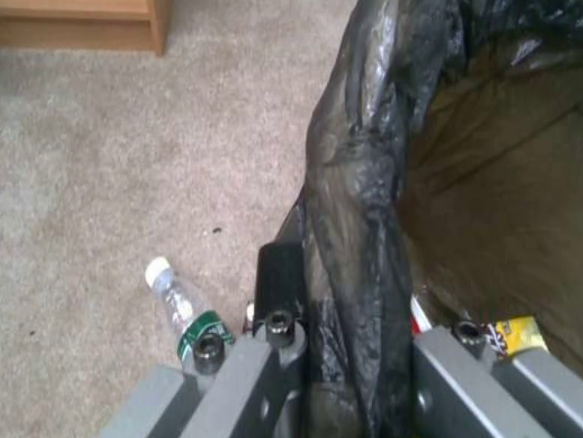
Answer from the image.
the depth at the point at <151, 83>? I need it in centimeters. 75 cm
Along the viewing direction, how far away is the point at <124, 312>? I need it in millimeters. 524 mm
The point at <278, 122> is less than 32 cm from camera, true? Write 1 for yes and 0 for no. 0
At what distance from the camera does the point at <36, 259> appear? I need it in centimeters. 55 cm
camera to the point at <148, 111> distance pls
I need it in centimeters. 71 cm
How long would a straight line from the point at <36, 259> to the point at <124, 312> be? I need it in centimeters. 16 cm
